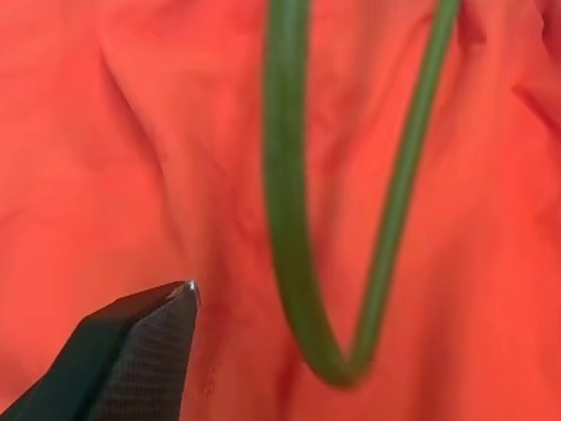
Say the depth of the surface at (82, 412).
6.4 cm
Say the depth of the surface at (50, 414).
6.4 cm
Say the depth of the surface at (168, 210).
18.3 cm
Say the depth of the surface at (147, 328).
8.1 cm
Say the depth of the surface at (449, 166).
19.2 cm
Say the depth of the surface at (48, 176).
20.1 cm
